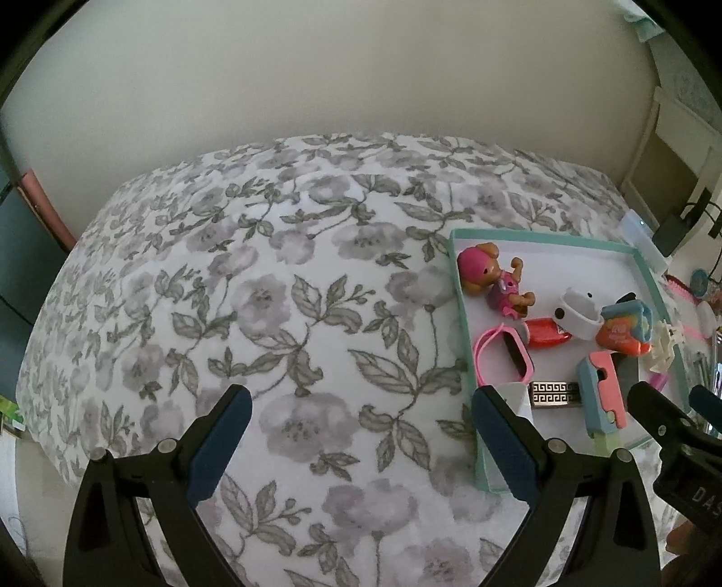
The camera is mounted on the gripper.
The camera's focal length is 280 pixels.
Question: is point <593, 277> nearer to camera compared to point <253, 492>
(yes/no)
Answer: No

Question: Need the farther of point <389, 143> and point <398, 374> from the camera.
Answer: Point <389, 143>

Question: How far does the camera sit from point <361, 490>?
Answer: 6.8 in

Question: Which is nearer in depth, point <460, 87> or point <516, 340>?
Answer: Point <516, 340>

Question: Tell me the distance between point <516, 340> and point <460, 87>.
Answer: 18.0 in

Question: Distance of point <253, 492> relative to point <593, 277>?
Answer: 16.2 in

